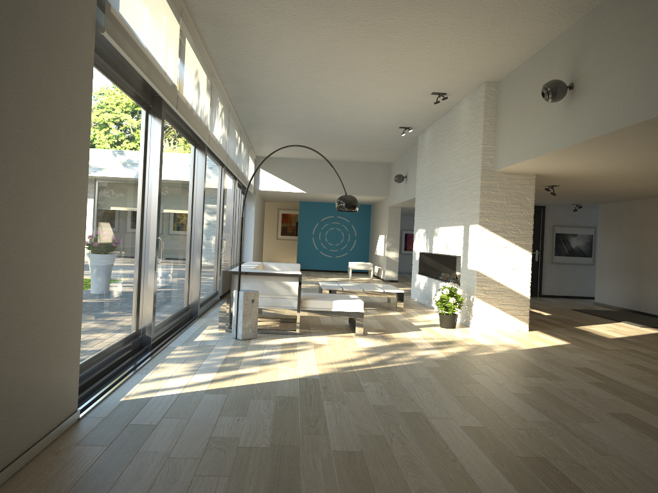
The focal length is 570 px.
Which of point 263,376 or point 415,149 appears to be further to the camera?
point 415,149

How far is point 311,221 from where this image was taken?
1801 cm

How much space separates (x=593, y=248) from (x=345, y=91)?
7397 millimetres

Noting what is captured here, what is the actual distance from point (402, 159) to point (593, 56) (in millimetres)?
8393

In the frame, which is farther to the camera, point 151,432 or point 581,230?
point 581,230

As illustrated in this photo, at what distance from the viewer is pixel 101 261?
3.96m

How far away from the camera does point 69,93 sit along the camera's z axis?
2.72 m

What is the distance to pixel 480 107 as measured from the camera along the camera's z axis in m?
7.11

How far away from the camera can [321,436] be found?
9.63 feet

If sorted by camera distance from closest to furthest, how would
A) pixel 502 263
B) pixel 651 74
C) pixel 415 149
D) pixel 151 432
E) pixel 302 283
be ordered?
pixel 151 432 < pixel 651 74 < pixel 502 263 < pixel 415 149 < pixel 302 283

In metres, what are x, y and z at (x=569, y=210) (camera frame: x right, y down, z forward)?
(5.14, -0.61, 12.21)

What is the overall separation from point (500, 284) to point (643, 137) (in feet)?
9.37

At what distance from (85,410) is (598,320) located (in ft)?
24.9

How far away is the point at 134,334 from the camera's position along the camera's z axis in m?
4.86

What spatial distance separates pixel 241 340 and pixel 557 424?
3108mm

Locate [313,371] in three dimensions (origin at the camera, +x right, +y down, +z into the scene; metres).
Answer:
(-0.12, 1.02, 4.39)

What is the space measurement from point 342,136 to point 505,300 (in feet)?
17.4

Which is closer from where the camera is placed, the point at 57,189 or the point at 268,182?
the point at 57,189

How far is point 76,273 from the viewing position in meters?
2.91

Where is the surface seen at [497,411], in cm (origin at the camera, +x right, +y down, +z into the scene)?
(104, 107, 353)

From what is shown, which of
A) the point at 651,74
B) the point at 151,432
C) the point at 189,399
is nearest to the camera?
the point at 151,432

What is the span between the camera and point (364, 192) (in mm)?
14664

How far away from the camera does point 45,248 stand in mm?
2543
